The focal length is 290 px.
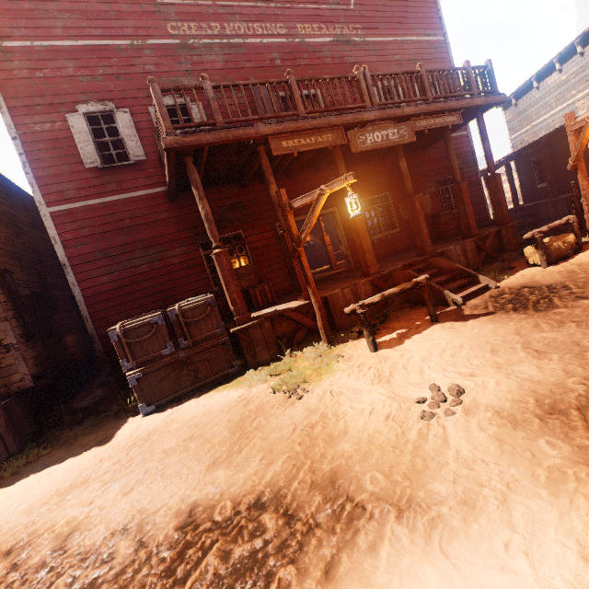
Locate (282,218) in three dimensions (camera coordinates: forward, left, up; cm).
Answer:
(680, 29, 175)

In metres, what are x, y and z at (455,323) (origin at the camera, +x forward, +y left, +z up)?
(5.37, -2.93, -0.53)

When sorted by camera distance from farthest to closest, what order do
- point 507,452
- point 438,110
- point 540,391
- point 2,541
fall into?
point 438,110
point 2,541
point 540,391
point 507,452

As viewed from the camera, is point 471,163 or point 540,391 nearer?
point 540,391

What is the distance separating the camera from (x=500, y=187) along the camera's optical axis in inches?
377

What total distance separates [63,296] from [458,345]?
1309cm

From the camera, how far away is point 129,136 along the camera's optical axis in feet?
26.3

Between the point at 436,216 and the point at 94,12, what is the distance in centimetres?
1193

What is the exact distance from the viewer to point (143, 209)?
8180 millimetres

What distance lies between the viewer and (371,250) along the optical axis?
765cm

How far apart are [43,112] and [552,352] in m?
11.4

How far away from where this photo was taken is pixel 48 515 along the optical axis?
3.47 meters

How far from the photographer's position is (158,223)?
27.3 feet

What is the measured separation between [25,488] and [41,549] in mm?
2030

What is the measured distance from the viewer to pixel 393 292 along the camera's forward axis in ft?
17.9

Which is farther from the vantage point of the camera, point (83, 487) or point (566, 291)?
point (566, 291)

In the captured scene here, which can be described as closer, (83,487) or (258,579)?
(258,579)

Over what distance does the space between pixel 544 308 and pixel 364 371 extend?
123 inches

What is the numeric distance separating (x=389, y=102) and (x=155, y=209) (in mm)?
6849

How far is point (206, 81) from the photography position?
19.0 feet

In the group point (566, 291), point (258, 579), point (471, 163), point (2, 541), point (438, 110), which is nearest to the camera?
point (258, 579)

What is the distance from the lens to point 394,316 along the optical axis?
6984 millimetres

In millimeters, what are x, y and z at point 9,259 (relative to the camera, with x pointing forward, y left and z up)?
(8141, 7874, 954)
